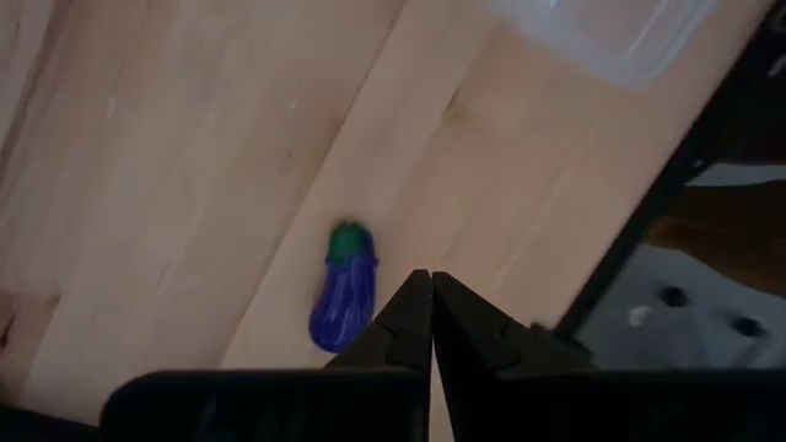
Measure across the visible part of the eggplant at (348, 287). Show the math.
Physical size ~ 2.9 cm
Endpoints: (325, 282), (375, 294)
Size in the image = sqrt((375 - 325)**2 + (294 - 282)**2) = 51 px
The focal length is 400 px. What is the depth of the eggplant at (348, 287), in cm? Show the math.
Distance from the camera = focal length * physical size / size in the image = 400 * 2.9 / 51 = 22.7 cm
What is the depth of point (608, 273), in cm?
27.4
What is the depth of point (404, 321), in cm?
7.5
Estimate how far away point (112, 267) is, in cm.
22.1
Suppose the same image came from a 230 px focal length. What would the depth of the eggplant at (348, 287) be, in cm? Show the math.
Distance from the camera = focal length * physical size / size in the image = 230 * 2.9 / 51 = 13.1 cm
